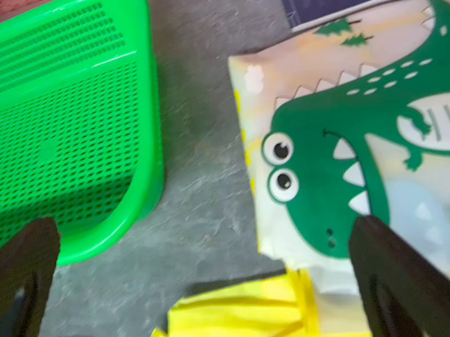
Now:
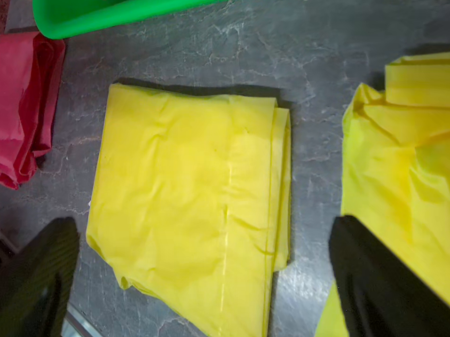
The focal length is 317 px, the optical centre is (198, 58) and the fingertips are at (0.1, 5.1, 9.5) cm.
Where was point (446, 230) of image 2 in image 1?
out of view
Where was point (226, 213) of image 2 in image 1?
out of view
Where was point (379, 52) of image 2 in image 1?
[170, 292]
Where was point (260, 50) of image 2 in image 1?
[82, 295]
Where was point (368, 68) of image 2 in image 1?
[163, 308]
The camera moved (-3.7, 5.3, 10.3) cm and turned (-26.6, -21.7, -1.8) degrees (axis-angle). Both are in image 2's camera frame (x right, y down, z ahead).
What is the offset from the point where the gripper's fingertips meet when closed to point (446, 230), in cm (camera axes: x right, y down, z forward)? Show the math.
In image 1: out of view, so can't triangulate
Estimated depth ≈ 16.2 cm
Right of the camera ≈ 12.7 cm
Down from the camera ≈ 8.3 cm
From the fingertips = (right, down, depth) - fingertips = (12.7, 8.3, 16.2) - (0.1, 5.1, 9.5) = (12.6, 3.2, 6.7) cm
If I closed now, would that point be between the fingertips? no
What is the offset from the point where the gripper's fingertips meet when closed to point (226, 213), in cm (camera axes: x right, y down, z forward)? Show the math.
In image 1: out of view, so can't triangulate
Estimated depth ≈ 26.7 cm
Right of the camera ≈ 2.4 cm
Down from the camera ≈ 12.2 cm
From the fingertips = (right, down, depth) - fingertips = (2.4, 12.2, 26.7) - (0.1, 5.1, 9.5) = (2.3, 7.1, 17.2) cm
If I closed now, would that point be between the fingertips? no
